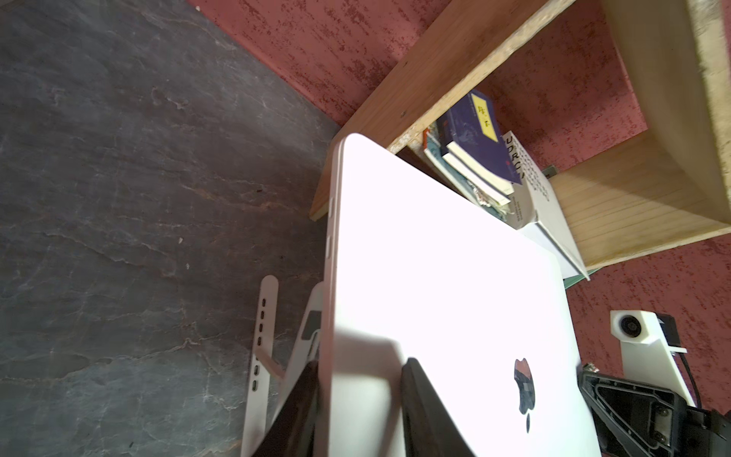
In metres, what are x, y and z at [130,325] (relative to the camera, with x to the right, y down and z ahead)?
(-0.213, 0.085, 0.235)

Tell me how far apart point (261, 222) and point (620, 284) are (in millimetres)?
908

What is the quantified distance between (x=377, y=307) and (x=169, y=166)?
0.335 meters

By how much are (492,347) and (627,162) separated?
20.08 inches

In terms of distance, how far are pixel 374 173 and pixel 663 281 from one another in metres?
0.905

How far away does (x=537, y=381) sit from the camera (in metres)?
0.179

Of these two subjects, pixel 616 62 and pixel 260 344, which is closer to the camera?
pixel 260 344

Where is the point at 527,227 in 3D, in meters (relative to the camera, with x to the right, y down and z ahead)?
(0.221, 0.002, 0.345)

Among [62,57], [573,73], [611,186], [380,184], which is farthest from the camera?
[573,73]

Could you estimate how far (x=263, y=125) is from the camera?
433 mm

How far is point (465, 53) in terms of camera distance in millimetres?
253

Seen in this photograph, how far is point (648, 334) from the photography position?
264 mm

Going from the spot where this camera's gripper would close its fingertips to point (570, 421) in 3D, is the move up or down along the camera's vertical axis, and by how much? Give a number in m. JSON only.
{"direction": "down", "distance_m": 0.095}

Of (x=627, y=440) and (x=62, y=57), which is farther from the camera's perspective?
(x=62, y=57)

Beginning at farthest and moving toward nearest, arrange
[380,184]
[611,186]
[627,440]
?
[611,186]
[627,440]
[380,184]

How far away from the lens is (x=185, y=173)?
0.319 metres

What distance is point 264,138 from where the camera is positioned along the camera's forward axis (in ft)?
1.386

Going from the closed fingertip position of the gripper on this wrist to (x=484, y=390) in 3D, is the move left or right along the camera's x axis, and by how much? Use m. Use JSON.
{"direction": "right", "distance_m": 0.062}

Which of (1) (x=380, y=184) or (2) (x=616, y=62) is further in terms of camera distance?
(2) (x=616, y=62)

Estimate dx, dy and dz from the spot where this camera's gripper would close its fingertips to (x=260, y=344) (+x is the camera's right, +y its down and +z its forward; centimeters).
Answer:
(-11.9, 7.8, 20.3)

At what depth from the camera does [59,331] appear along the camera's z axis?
0.206 metres

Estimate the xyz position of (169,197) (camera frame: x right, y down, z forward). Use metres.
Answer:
(-0.224, -0.032, 0.297)

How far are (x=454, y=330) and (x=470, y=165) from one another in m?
0.232

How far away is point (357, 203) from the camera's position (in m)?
0.104

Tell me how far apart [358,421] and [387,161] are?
99mm

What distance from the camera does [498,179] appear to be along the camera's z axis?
0.330m

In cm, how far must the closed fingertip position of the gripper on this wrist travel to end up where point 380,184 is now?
7.3
